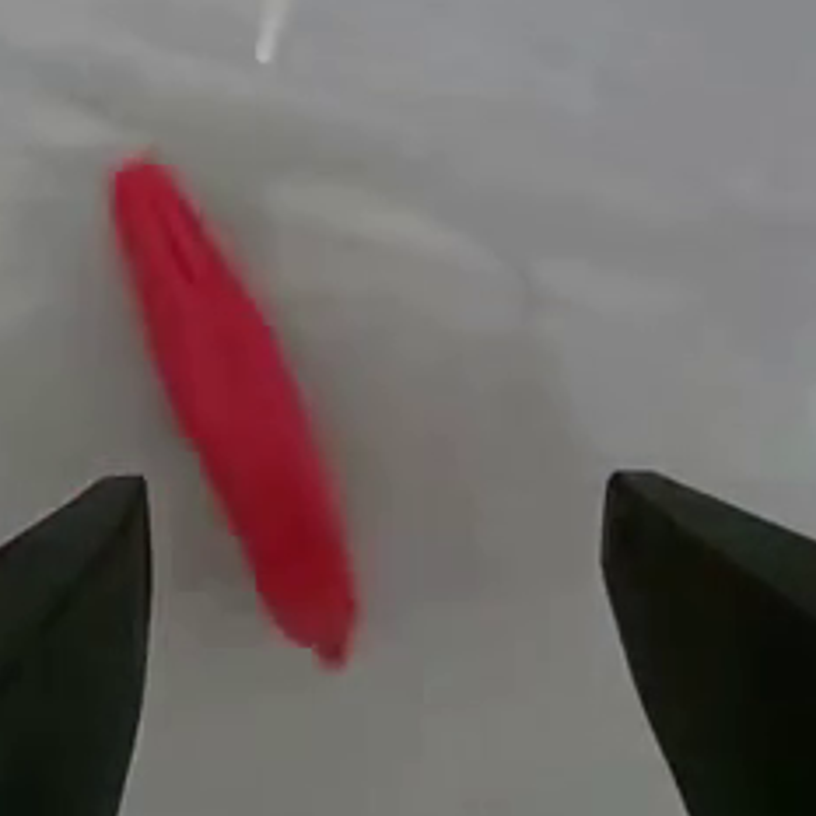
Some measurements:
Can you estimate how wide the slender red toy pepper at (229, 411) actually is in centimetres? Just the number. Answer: 1.5
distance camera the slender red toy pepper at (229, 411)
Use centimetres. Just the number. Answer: 12.7
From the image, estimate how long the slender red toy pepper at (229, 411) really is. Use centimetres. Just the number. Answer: 6.2
